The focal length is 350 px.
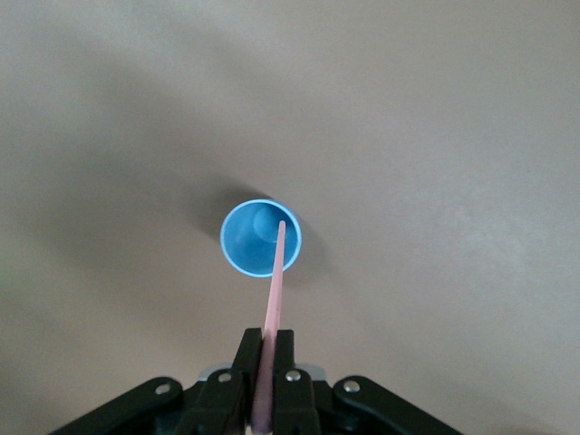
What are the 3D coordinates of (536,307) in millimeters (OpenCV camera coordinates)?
(306, 111, 435)

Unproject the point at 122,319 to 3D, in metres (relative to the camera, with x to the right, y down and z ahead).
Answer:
(-0.232, 0.138, 0.477)

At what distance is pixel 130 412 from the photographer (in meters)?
0.10

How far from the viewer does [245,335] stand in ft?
0.49

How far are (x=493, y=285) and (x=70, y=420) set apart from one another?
2.016 ft

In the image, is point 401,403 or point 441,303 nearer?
point 401,403

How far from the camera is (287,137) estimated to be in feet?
1.41

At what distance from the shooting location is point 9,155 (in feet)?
1.51

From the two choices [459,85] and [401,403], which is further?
[459,85]

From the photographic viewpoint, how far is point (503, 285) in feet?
1.43

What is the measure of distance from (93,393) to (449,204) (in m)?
0.55

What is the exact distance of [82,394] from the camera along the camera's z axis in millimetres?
497

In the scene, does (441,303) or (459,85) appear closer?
(459,85)

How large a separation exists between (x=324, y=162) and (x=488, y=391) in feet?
1.20

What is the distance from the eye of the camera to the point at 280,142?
43.0 centimetres

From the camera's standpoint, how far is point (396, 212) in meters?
0.43

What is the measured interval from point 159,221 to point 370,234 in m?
0.27

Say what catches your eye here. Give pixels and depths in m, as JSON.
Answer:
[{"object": "single chopstick", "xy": [274, 300], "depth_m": 0.184}]
